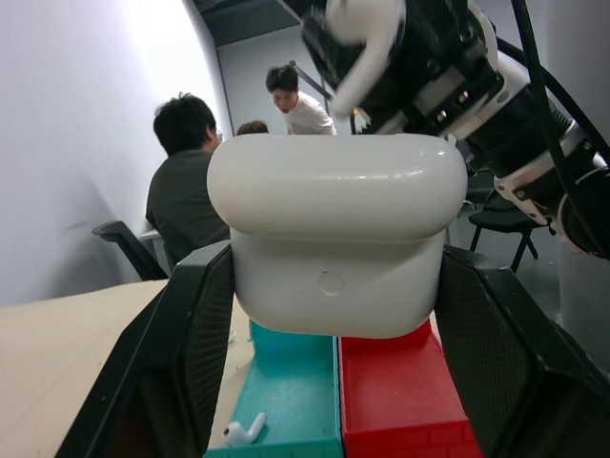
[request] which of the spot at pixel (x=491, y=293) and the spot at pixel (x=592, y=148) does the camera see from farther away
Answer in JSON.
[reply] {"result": "spot at pixel (x=592, y=148)"}
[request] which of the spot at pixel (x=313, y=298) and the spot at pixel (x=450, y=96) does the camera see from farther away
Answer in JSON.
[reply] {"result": "spot at pixel (x=450, y=96)"}
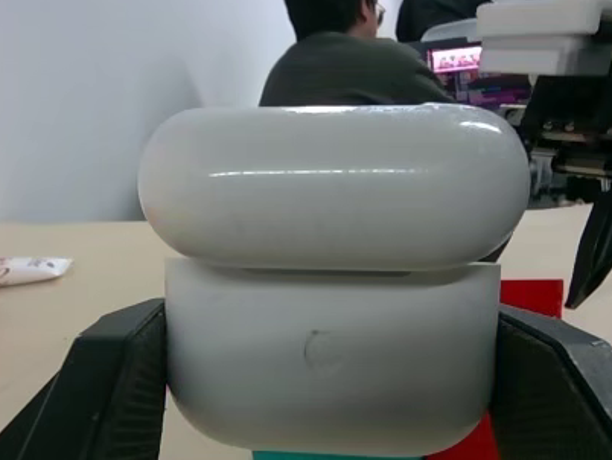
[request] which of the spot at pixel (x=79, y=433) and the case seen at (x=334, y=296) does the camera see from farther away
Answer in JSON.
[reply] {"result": "case seen at (x=334, y=296)"}
